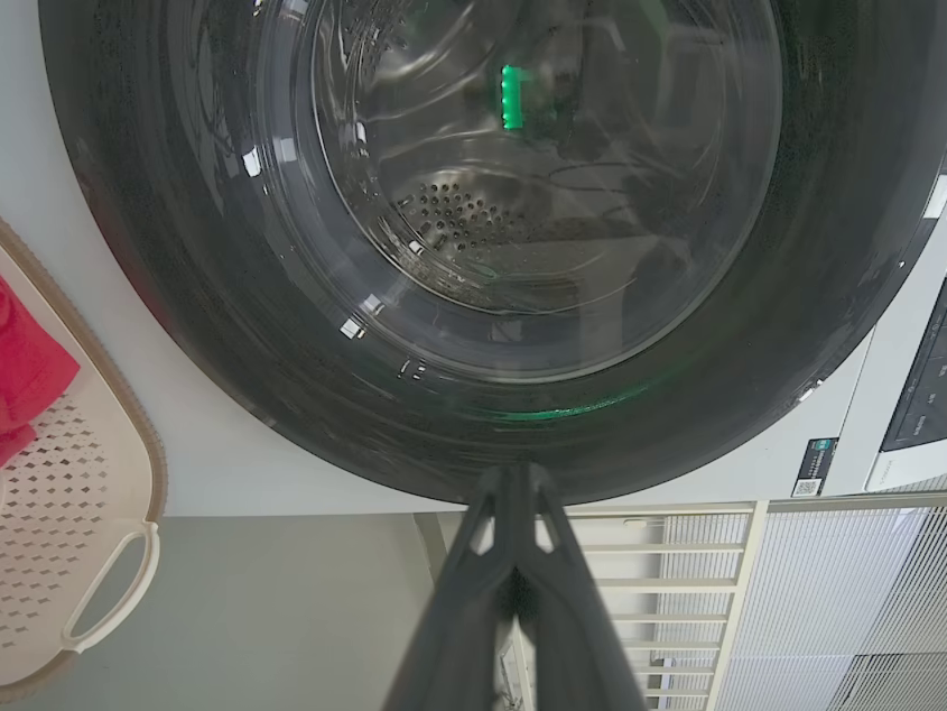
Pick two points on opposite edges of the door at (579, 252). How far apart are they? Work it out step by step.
Physical span ≈ 48.4 cm
Edge pixels: (112, 252), (919, 252)
Span in the image = 919 - 112 = 807 px
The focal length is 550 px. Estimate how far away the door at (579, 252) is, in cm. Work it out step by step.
Distance from the camera = focal length * physical span / span in the image = 550 * 48.4 / 807 = 33.0 cm
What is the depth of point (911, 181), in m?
0.280
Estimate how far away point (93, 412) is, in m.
0.435
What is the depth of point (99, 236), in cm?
37.2
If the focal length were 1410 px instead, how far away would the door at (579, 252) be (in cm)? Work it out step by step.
Distance from the camera = focal length * physical span / span in the image = 1410 * 48.4 / 807 = 84.6 cm
